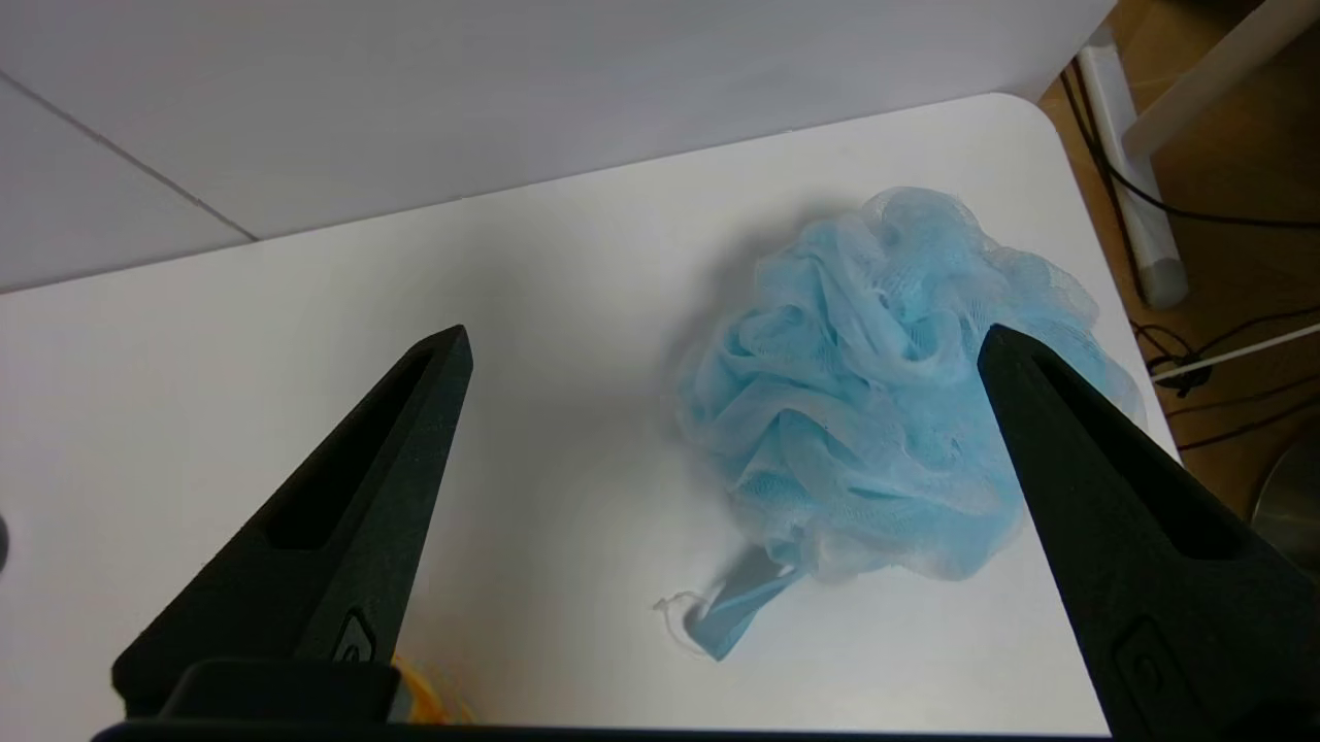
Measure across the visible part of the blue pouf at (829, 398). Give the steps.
True span ≈ 11.2 cm
Endpoints: (743, 304), (981, 566)
Apparent span = √((981 - 743)² + (566 - 304)²) = 354 px
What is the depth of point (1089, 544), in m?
0.084
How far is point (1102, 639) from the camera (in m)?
0.081
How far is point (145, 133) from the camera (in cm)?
24.9
